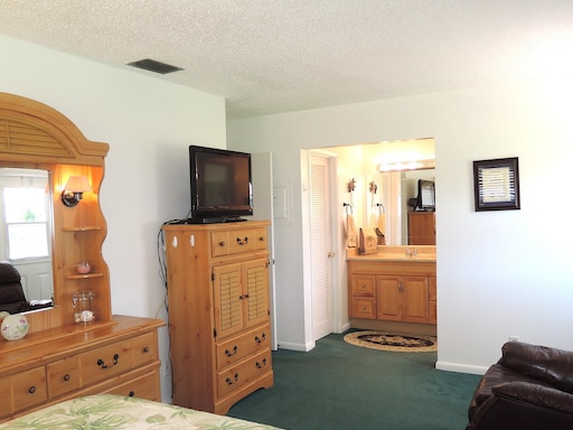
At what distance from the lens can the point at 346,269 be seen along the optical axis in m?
6.10

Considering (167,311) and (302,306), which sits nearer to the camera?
(167,311)

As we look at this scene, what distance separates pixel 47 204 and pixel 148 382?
1228mm

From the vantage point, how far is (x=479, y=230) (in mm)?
4268

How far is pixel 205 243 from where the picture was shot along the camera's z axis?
3463mm

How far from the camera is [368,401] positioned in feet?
12.3

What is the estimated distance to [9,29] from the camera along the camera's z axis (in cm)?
269

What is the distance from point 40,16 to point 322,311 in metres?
4.20

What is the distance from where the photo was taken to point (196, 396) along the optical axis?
3572 millimetres

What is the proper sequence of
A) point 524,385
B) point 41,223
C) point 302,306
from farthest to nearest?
point 302,306 → point 41,223 → point 524,385

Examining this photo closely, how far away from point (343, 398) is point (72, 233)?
2316mm

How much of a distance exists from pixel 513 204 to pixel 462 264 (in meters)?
0.66

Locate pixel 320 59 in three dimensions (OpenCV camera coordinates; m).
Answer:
(0.23, -1.04, 3.38)

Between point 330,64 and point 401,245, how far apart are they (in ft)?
10.9

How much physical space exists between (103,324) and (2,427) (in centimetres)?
130

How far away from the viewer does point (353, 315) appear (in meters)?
6.07

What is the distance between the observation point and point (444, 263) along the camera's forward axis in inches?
174

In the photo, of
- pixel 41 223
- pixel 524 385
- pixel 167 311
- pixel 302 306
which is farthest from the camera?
pixel 302 306

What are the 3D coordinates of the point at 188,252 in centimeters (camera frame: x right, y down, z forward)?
(-70, 27, 356)

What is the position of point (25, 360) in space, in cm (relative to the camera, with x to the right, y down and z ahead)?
(-123, 68, 234)

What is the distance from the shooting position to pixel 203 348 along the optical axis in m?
3.52

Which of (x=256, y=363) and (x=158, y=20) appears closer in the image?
(x=158, y=20)

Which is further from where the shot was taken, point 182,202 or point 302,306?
point 302,306
